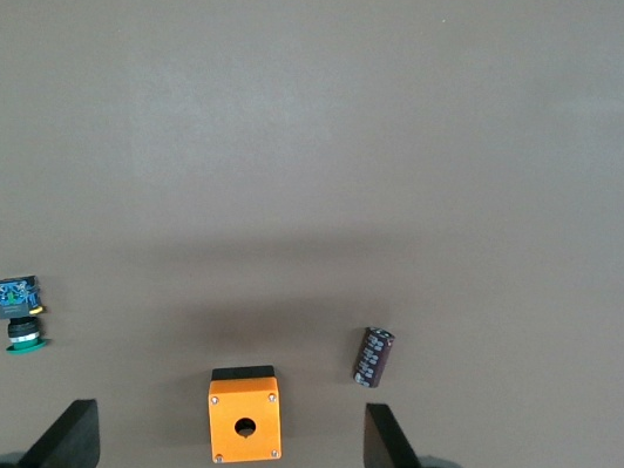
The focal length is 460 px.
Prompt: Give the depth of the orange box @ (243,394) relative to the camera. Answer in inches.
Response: approx. 18.2 in

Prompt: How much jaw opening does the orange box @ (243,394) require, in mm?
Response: approx. 72 mm

